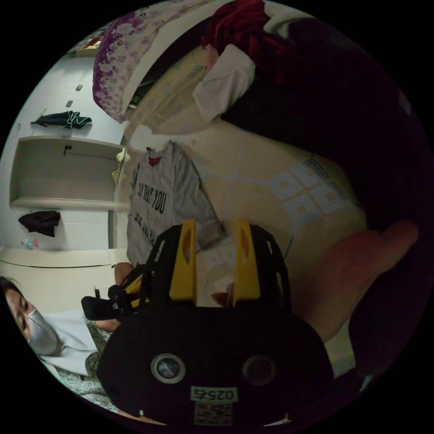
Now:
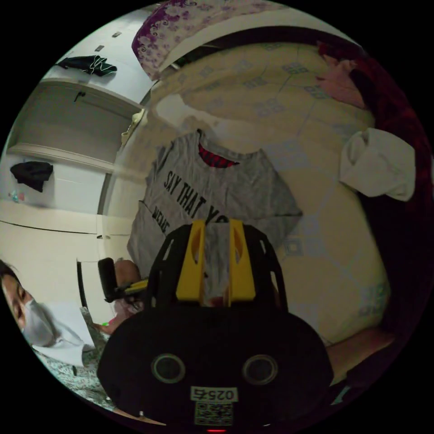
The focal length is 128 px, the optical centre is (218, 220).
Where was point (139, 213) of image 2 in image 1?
[129, 224]
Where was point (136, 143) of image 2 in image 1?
[124, 177]
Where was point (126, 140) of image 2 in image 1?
[117, 178]
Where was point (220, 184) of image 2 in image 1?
[157, 175]
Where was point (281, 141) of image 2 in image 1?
[181, 129]
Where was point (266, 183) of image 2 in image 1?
[173, 159]
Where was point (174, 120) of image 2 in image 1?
[139, 149]
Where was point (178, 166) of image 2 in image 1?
[143, 177]
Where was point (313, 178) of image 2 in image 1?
[195, 137]
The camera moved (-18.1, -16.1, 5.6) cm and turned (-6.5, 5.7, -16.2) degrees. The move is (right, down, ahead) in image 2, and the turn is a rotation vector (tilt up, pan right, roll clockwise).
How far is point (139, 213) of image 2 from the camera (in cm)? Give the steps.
Match in image 1: (129, 224)
Lens distortion: too large to triangulate
Depth by eye: about 49.4 cm
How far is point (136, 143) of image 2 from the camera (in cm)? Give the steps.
Match in image 1: (124, 177)
Lens distortion: too large to triangulate
Depth by eye: about 79.0 cm
